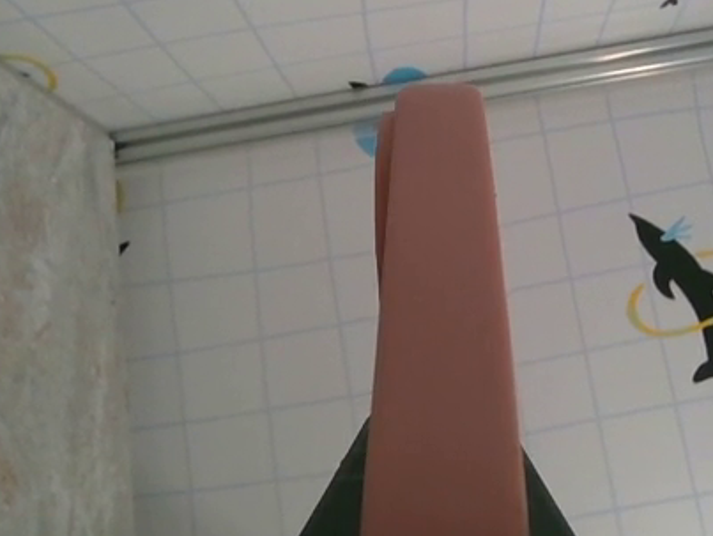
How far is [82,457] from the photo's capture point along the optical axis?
0.591m

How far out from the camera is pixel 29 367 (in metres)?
0.539

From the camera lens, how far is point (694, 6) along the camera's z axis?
0.631 m

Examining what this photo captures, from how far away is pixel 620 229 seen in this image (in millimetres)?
700

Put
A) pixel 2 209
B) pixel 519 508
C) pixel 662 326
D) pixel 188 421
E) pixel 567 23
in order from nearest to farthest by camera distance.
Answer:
pixel 519 508
pixel 2 209
pixel 567 23
pixel 662 326
pixel 188 421

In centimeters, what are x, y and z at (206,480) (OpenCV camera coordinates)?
(-14.8, 21.1, 73.0)

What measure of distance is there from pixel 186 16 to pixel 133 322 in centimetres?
34.4

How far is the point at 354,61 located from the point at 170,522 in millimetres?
491

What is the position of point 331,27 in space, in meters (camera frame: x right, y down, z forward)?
(-0.021, -0.212, 0.600)

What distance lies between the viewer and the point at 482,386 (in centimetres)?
6.7

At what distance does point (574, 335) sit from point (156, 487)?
1.467ft

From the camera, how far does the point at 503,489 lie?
0.068 metres

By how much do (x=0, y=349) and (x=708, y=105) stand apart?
2.262ft

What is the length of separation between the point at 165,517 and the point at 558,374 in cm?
41.6

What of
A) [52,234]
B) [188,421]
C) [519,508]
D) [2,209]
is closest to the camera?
[519,508]

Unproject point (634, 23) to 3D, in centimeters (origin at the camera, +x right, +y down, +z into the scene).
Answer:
(27.9, -24.4, 65.5)

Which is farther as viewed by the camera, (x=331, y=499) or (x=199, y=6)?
(x=199, y=6)

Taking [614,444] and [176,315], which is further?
[176,315]

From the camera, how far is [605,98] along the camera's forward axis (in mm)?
716

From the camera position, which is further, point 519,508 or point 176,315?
point 176,315

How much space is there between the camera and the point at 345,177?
750 millimetres

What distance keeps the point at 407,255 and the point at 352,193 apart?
0.675 metres

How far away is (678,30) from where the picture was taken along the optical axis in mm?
682
